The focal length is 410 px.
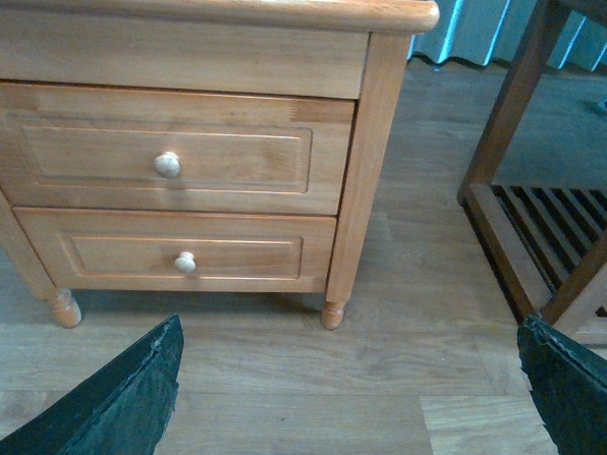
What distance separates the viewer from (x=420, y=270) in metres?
0.780

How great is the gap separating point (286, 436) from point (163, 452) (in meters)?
0.159

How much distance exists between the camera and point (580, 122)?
1.379 meters

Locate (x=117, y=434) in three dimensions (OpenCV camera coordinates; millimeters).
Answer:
(-34, 38, 73)

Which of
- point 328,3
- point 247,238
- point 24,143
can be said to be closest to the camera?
point 328,3

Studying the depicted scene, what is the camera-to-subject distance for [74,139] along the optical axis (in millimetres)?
404

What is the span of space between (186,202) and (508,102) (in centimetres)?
66.1

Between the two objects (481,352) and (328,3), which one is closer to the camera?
(328,3)

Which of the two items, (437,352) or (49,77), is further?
(437,352)

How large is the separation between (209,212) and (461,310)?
0.488 m

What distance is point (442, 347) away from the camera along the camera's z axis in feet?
2.152

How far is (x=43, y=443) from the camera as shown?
0.061 m

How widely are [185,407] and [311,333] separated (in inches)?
8.53

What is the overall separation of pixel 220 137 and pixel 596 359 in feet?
1.241

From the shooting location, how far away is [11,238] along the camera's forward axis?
48.7cm

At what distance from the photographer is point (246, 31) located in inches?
13.41

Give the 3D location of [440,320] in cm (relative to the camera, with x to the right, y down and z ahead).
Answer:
(23.8, 16.1, 69.5)

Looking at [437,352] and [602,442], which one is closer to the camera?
[602,442]

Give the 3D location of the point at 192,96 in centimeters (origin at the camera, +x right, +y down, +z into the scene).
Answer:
(-10.2, -12.2, 37.9)

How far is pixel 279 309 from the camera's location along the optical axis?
2.252 ft

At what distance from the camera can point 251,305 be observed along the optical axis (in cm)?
68.9

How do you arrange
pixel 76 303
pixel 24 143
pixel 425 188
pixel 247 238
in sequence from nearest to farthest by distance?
pixel 24 143 < pixel 247 238 < pixel 76 303 < pixel 425 188

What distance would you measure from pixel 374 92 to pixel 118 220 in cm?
32.2
